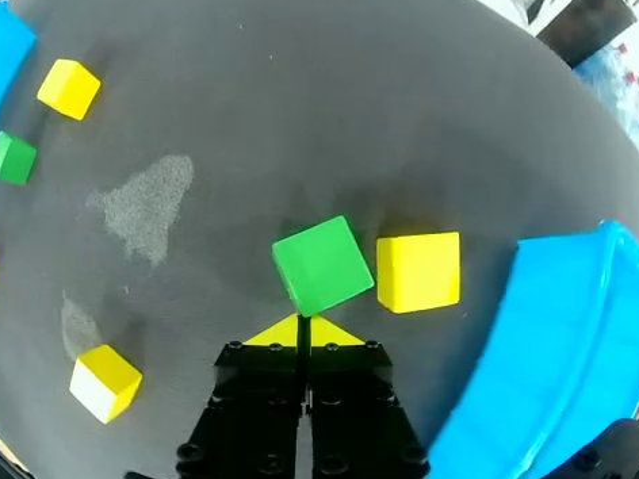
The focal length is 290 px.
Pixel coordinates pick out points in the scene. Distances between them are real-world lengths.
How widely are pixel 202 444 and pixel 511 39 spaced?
277mm

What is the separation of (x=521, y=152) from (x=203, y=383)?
0.226 meters

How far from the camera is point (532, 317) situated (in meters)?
0.107

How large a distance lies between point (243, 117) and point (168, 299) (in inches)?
3.98

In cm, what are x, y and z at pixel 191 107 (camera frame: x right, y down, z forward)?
(-6.9, -7.0, 13.1)

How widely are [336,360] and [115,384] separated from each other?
119 millimetres

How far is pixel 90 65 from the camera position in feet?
0.419

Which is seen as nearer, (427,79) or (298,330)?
(298,330)

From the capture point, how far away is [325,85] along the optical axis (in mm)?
134

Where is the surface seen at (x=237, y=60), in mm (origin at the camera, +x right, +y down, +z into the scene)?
(-46, -99, 132)

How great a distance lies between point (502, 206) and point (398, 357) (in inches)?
3.96

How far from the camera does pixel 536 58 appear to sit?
0.141m

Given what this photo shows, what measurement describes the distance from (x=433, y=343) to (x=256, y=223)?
0.108 m

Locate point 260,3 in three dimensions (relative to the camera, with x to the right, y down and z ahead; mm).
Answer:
(-37, -149, 133)

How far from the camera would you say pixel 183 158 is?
0.131 meters

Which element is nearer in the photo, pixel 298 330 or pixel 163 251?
pixel 298 330

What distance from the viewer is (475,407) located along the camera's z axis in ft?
0.385

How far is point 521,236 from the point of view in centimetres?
13.8

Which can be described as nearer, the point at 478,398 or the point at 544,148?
the point at 478,398

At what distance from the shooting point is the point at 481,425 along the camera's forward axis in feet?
0.347

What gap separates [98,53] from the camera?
5.03 inches
